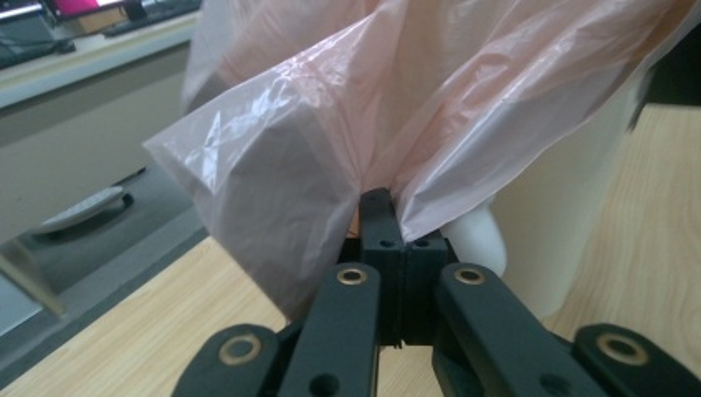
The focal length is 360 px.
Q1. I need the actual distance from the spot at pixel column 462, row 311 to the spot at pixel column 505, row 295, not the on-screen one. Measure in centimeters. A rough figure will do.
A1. 1

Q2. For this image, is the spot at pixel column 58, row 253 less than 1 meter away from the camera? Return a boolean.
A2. false

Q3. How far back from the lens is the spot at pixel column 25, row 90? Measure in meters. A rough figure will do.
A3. 1.01

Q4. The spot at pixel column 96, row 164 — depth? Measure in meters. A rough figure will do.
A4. 1.23

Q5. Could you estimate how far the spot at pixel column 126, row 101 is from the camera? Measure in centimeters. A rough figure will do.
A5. 124

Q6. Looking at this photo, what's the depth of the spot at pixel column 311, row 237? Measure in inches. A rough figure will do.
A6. 4

